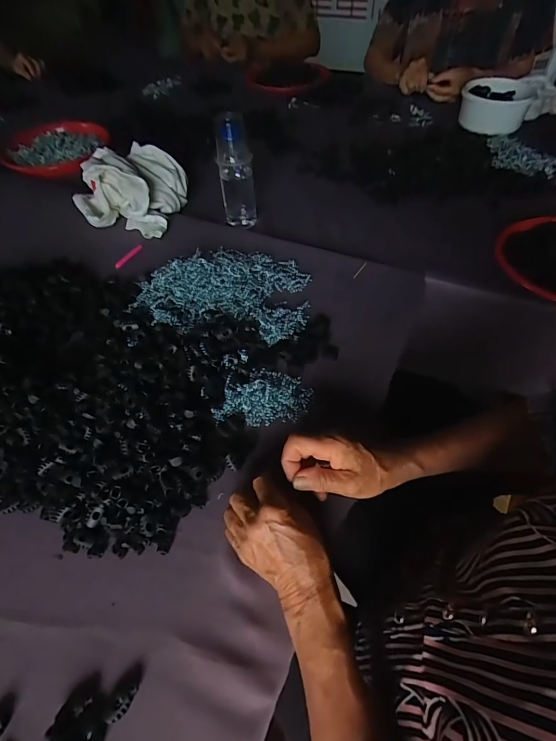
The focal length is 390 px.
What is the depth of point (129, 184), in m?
0.678
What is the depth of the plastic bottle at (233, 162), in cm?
68.3
